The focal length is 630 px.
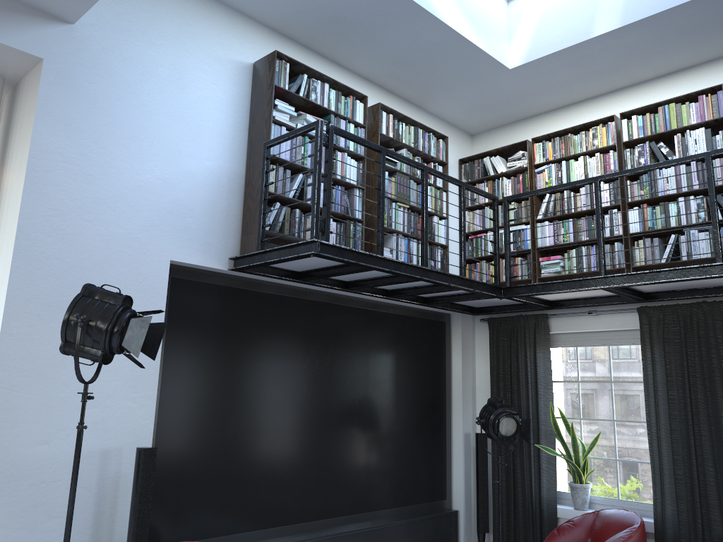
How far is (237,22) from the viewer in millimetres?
4995

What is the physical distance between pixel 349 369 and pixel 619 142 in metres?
3.23

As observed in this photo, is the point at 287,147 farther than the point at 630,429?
No

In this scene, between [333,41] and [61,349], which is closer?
[61,349]

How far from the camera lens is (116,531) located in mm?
3763

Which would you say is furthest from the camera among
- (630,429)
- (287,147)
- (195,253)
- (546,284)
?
(630,429)

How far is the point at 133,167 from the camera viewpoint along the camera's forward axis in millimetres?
4173

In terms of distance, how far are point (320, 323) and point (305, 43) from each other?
7.98ft

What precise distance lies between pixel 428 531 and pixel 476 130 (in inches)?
167

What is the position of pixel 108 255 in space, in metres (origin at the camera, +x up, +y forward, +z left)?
(-0.06, 3.97, 1.61)

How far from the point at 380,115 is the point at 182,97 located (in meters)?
1.84

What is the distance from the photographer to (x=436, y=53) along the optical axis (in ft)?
18.2

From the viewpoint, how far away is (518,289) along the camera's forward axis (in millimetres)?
5431

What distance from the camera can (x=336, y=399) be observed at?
5337mm

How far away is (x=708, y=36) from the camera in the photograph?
5179 mm

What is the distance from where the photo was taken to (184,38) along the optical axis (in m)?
4.61

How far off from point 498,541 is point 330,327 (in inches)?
107

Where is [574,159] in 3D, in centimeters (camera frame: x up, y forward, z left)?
(84, 612, -208)

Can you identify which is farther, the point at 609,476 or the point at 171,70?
the point at 609,476

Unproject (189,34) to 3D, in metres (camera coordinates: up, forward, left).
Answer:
(1.57, 4.65, 1.28)

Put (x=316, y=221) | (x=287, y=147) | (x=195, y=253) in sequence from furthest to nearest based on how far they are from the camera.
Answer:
(x=287, y=147) > (x=195, y=253) > (x=316, y=221)

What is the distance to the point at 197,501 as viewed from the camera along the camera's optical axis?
169 inches

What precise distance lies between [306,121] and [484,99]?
2252 millimetres
